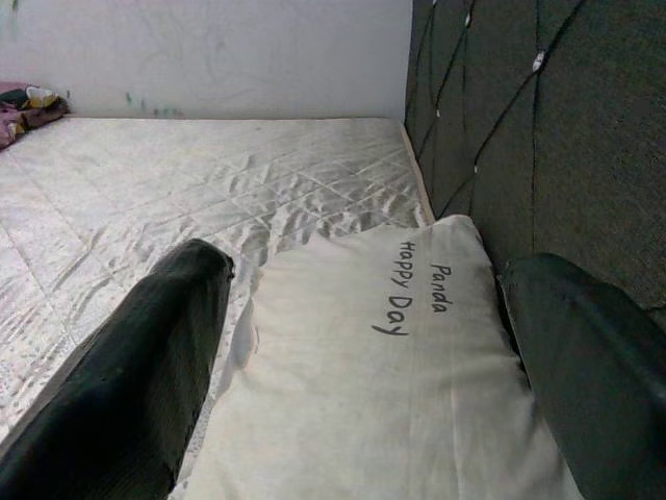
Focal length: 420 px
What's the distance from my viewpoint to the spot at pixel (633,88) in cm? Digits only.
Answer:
28.7
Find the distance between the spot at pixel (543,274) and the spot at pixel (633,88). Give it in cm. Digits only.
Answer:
27.8
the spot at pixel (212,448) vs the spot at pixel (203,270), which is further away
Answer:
spot at pixel (212,448)
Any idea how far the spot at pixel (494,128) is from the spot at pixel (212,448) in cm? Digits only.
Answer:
47.0
